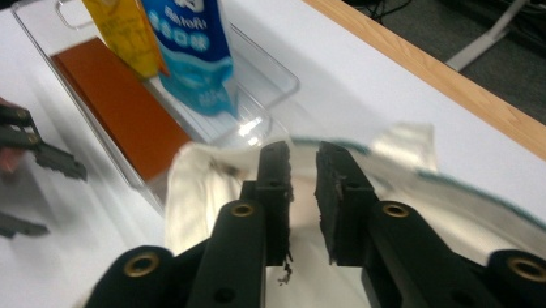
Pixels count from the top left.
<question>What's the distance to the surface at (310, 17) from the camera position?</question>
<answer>41.6 centimetres, roughly.</answer>
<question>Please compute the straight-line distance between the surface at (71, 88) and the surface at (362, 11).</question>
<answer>About 153.3 centimetres, straight-line.</answer>
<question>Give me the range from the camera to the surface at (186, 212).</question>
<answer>The camera is 18.1 centimetres from the surface at (186, 212).</answer>
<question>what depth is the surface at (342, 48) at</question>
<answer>The surface at (342, 48) sits about 38.4 centimetres away.</answer>
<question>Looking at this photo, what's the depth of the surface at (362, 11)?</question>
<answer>That's 146.6 centimetres.</answer>
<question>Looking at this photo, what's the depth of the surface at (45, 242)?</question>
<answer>Around 24.3 centimetres.</answer>
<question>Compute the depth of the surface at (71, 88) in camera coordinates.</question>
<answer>25.8 centimetres, roughly.</answer>
